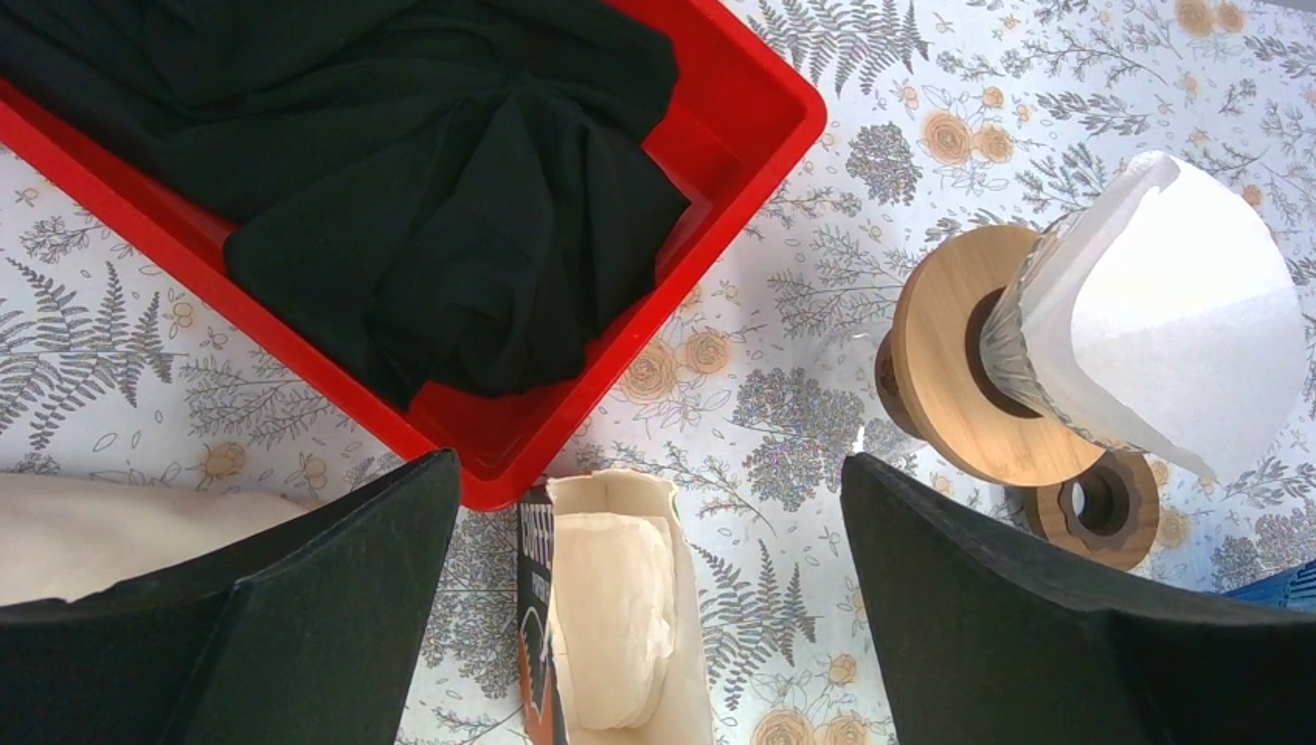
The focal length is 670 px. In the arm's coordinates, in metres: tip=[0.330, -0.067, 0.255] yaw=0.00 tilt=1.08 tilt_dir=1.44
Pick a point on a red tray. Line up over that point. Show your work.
Red tray: at (728, 143)
Going straight down, the gripper lands at: (586, 482)
Offset right in the image ≈ 0.100 m
Offset up in the image ≈ 0.221 m
Image right, in the arm's axes = (cos(yaw), sin(yaw)) = (cos(0.00), sin(0.00)) = (1.000, 0.000)
Image up, in the arm's axes = (-sin(yaw), cos(yaw)) = (0.000, 1.000)
Move = offset right × image right + offset up × image up = 0.100 × (1.000, 0.000) + 0.221 × (0.000, 1.000) = (0.100, 0.221) m
New position = tip + move = (0.330, -0.067) + (0.100, 0.221) = (0.430, 0.154) m
Distance to move = √(0.100² + 0.221²) = 0.243 m
Lined up before the move (within 0.02 m)? 0.243 ≥ 0.02, so no
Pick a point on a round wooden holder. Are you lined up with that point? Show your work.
Round wooden holder: at (1012, 446)
Going straight down, the gripper lands at: (586, 482)
Offset right in the image ≈ 0.184 m
Offset up in the image ≈ 0.017 m
Image right, in the arm's axes = (cos(yaw), sin(yaw)) = (cos(0.00), sin(0.00)) = (1.000, 0.000)
Image up, in the arm's axes = (-sin(yaw), cos(yaw)) = (0.000, 1.000)
Move = offset right × image right + offset up × image up = 0.184 × (1.000, 0.000) + 0.017 × (0.000, 1.000) = (0.184, 0.017) m
New position = tip + move = (0.330, -0.067) + (0.184, 0.017) = (0.514, -0.050) m
Distance to move = √(0.184² + 0.017²) = 0.185 m
Lined up (within 0.02 m)? 0.185 ≥ 0.02, so no
